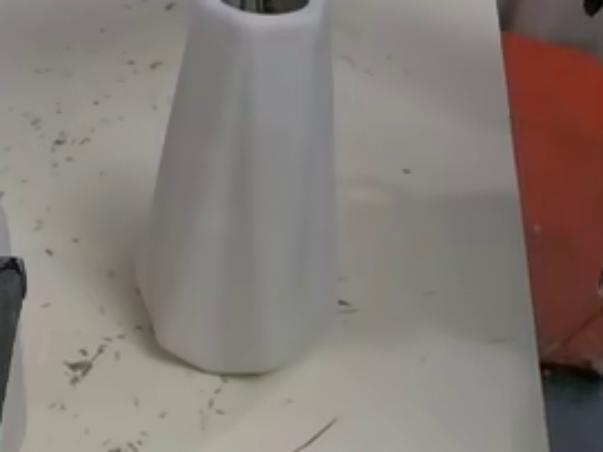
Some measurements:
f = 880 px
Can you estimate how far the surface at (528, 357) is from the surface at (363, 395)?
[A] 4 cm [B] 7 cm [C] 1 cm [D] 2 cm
[B]

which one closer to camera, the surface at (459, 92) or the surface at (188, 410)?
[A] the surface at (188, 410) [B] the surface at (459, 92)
[A]

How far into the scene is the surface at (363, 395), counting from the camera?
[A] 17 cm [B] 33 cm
[B]

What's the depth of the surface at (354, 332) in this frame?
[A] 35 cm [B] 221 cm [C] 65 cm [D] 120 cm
[A]

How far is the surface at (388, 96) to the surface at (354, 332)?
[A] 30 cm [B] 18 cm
[B]

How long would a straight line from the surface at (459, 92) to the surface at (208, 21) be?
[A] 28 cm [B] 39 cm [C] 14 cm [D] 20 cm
[A]

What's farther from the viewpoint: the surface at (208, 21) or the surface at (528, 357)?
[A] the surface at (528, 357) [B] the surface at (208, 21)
[A]

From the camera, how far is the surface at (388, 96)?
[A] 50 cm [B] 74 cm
[A]

